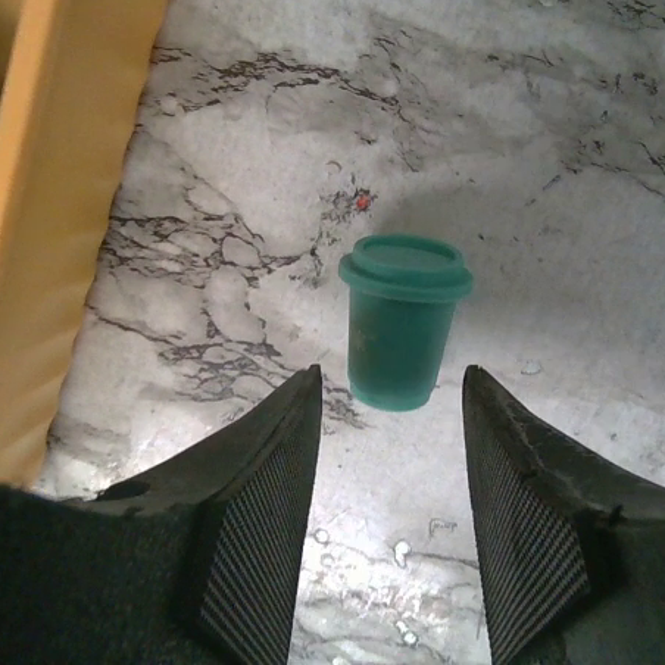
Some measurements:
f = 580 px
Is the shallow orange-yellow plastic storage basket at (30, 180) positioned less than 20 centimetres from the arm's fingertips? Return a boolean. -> True
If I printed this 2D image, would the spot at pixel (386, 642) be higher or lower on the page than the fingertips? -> Lower
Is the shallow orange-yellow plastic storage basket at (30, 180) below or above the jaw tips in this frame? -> Above
